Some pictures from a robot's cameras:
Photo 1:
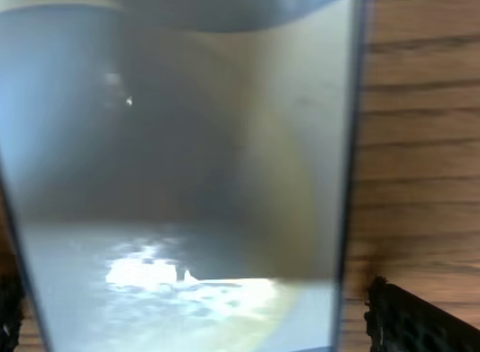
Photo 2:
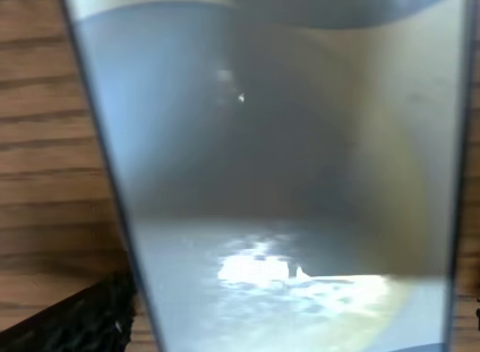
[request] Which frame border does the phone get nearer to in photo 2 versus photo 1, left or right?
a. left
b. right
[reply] b.
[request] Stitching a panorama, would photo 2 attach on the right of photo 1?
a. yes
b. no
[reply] b.
